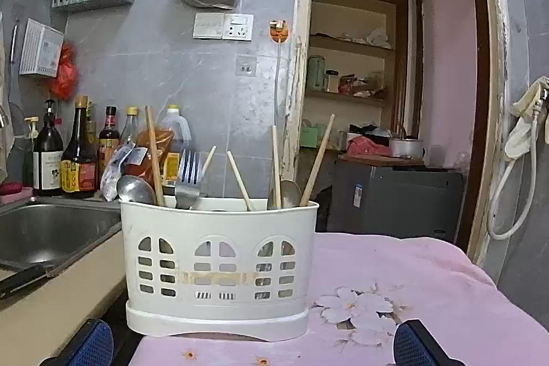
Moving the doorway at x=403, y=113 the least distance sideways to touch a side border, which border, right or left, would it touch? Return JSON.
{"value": "right"}

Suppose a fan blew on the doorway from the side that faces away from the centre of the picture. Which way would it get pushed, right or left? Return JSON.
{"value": "left"}

